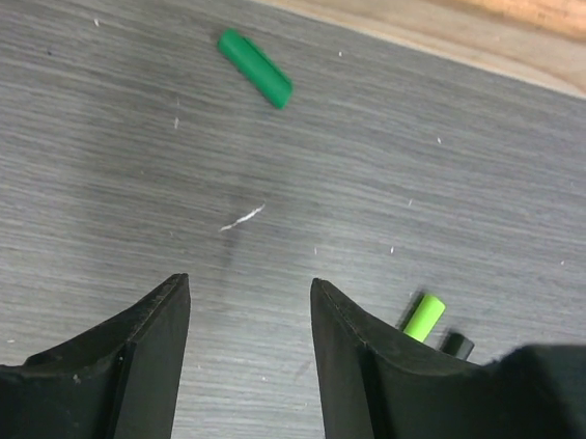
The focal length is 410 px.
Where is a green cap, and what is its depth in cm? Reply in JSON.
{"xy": [241, 51], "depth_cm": 18.5}
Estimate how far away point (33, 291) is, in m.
0.195
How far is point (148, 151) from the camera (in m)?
0.194
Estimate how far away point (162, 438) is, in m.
0.105
